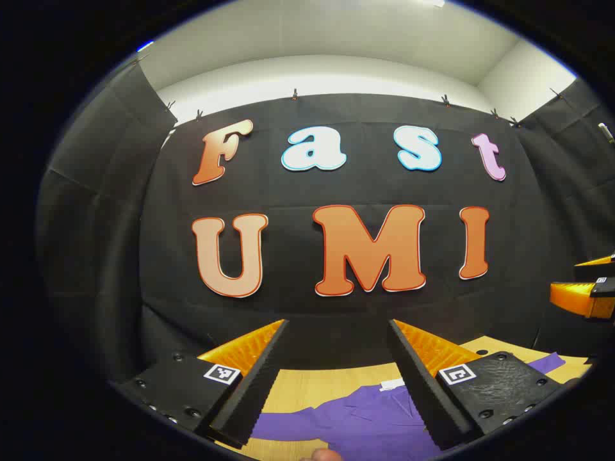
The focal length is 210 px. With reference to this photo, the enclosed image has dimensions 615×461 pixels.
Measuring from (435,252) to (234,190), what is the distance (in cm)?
74.9

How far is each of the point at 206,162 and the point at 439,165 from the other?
3.101ft

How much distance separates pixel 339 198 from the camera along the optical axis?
65.0cm

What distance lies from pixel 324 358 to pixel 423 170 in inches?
34.07

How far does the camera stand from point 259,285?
2.137 feet

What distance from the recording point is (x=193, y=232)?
0.712 m

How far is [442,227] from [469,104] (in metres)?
1.006

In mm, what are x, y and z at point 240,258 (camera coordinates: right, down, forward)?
(-232, 105, 673)

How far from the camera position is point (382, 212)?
62.0cm

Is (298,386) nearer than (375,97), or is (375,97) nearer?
(298,386)

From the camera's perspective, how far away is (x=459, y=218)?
0.573 m

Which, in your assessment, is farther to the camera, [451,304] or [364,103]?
[364,103]

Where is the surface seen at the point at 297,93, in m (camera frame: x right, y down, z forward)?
(-0.086, -0.772, 0.813)

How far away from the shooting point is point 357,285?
60.9 centimetres

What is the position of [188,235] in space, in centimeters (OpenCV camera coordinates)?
(-47.8, 2.1, 71.7)

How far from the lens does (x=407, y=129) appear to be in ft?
2.153

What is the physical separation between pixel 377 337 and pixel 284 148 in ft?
2.806

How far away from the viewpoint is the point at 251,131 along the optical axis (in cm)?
76.3

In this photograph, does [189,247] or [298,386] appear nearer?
[298,386]

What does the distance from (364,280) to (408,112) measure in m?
0.812

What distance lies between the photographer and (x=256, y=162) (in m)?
0.728
